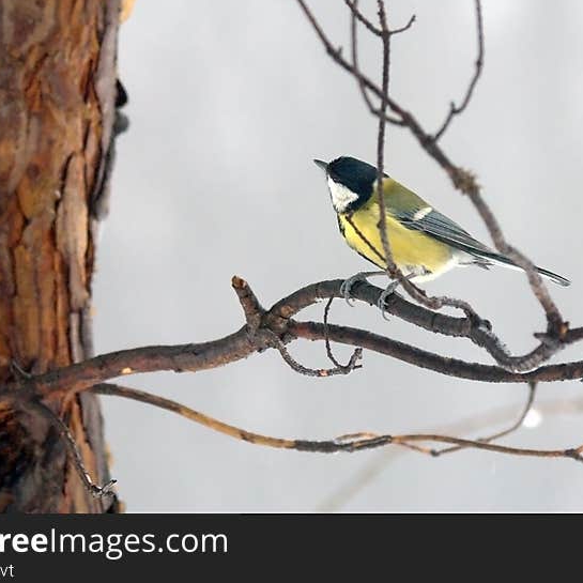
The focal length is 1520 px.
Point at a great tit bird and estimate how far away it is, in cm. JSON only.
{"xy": [403, 227], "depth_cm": 72.4}
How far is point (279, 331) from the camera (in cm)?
61.2
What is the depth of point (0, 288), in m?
0.653
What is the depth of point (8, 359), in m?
0.654
